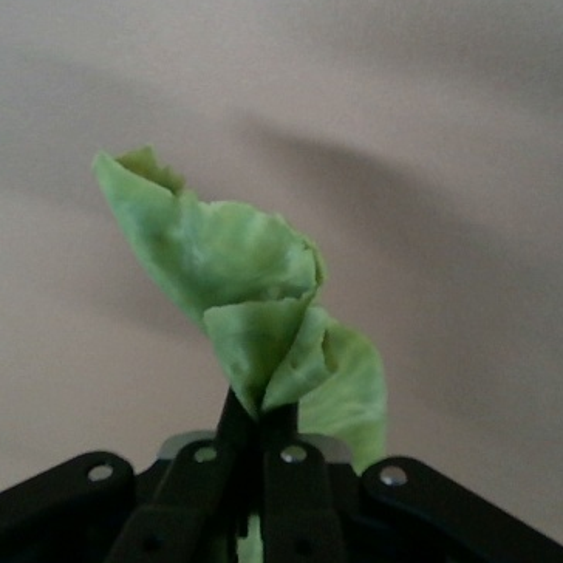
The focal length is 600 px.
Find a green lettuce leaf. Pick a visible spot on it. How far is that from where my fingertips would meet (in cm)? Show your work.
Where the fingertips would meet: at (264, 426), depth ~ 16.4 cm
Green lettuce leaf: at (243, 274), depth ~ 14.9 cm
Forward = object depth - fingertip depth = 14.9 - 16.4 = -1.5 cm
Right of the fingertips ~ -0.4 cm
Down from the fingertips ~ -4.4 cm
Distance = sqrt(forward**2 + right**2 + down**2) = sqrt((-1.5)**2 + (-0.4)**2 + (-4.4)**2) = 4.7 cm
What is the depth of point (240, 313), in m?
0.145
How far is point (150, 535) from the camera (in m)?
0.089
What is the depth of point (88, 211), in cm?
25.7
